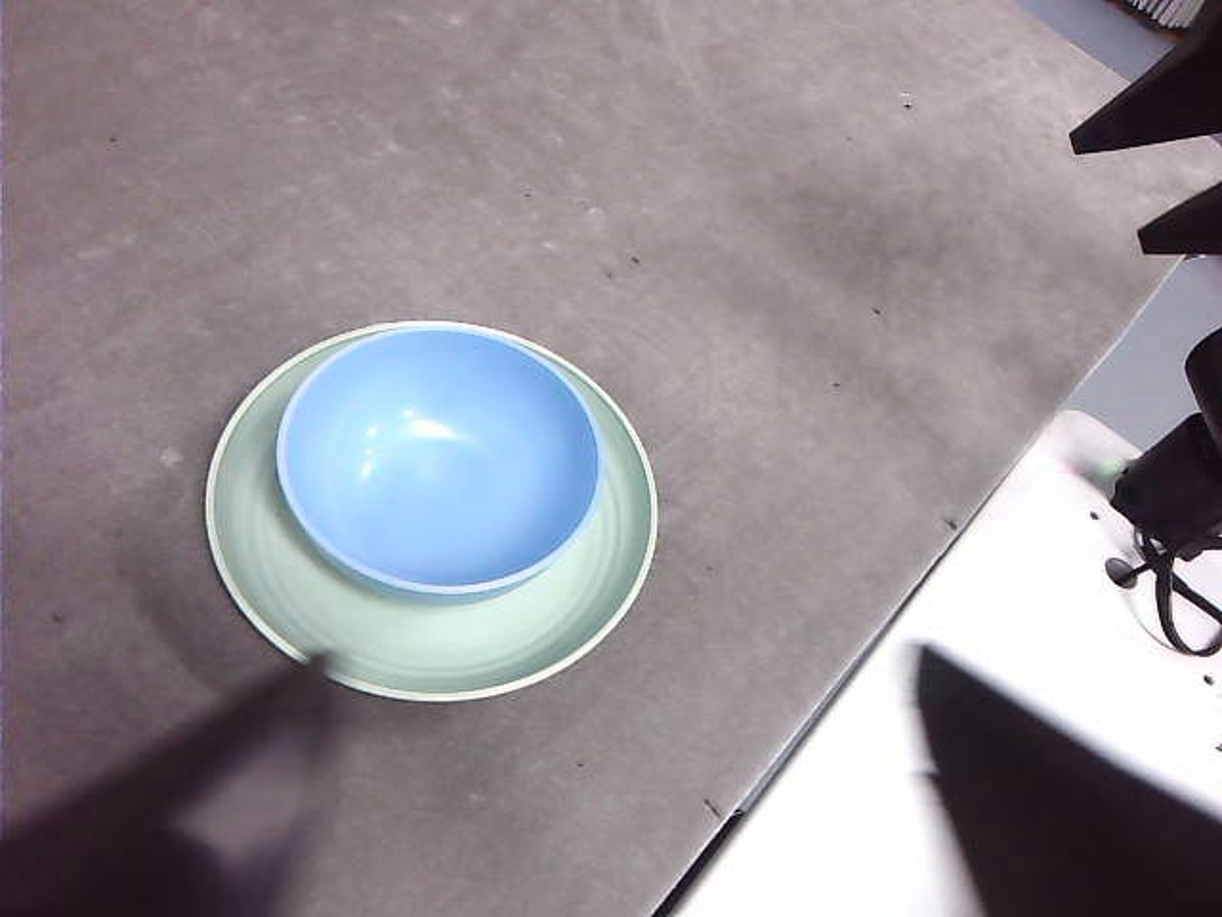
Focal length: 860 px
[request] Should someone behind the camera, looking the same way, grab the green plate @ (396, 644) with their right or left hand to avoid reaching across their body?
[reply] left
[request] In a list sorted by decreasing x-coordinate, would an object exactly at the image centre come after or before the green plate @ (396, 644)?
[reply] before
